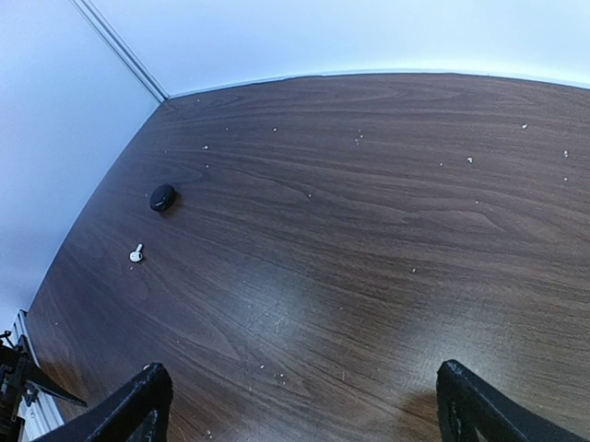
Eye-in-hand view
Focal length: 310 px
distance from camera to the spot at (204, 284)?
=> In this image, the depth of the spot at (204, 284) is roughly 34.8 cm.
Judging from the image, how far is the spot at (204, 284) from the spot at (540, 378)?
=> From the spot at (204, 284) to the spot at (540, 378) it is 34.7 cm.
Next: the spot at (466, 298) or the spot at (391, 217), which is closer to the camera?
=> Comparing how far the spot at (466, 298) and the spot at (391, 217) are from the camera, the nearer is the spot at (466, 298).
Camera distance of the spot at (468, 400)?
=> The estimated depth of the spot at (468, 400) from the camera is 7.0 cm.
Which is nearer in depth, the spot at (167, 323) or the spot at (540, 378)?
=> Depth-wise, of the spot at (167, 323) and the spot at (540, 378), the nearer is the spot at (540, 378).
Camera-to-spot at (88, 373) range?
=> The spot at (88, 373) lies at roughly 34.9 cm from the camera.
